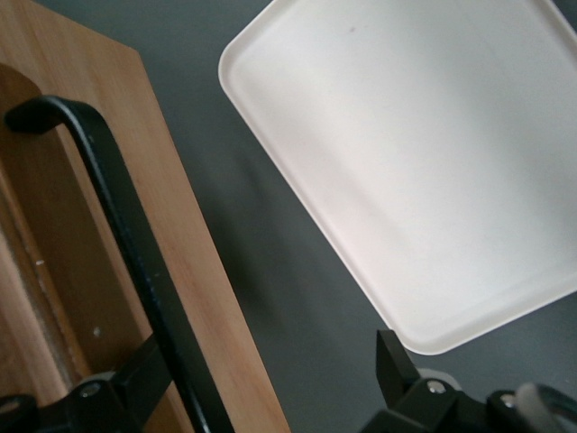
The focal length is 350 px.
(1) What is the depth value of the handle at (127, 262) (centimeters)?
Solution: 10.7 cm
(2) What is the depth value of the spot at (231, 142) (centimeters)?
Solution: 38.4 cm
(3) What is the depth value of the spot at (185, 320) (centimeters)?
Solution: 11.6 cm
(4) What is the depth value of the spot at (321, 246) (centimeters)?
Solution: 37.7 cm
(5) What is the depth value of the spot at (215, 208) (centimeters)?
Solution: 40.4 cm
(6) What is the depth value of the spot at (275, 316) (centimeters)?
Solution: 40.7 cm
